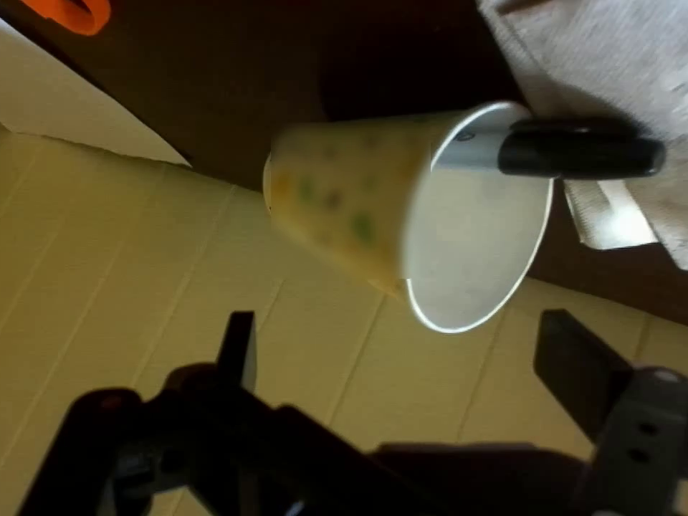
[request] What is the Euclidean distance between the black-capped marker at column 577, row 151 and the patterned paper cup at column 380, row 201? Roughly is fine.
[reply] Just about 3 inches.
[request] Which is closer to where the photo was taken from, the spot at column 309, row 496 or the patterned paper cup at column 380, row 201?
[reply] I'd say the spot at column 309, row 496.
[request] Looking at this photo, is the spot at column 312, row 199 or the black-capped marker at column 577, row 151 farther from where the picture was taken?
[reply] The spot at column 312, row 199, by depth.
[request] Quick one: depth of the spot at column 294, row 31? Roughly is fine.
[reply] Its depth is about 9 inches.
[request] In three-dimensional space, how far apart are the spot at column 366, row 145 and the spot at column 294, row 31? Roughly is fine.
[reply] Estimated: 2 inches.
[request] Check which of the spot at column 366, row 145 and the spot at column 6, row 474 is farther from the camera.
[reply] The spot at column 6, row 474, it's more distant.
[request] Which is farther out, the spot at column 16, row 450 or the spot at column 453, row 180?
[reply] The spot at column 16, row 450 is more distant.
